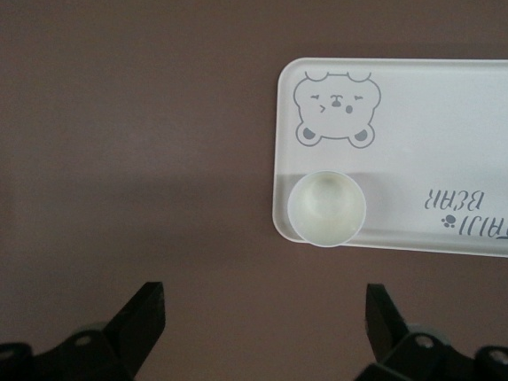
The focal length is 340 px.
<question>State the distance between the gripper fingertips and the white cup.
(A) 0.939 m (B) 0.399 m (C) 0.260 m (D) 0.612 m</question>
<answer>(C)</answer>
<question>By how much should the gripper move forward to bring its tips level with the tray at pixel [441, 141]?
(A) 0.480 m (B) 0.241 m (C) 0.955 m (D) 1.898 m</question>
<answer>(B)</answer>
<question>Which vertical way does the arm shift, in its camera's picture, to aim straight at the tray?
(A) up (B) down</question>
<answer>(A)</answer>
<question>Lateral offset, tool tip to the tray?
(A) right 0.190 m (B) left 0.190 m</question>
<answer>(A)</answer>
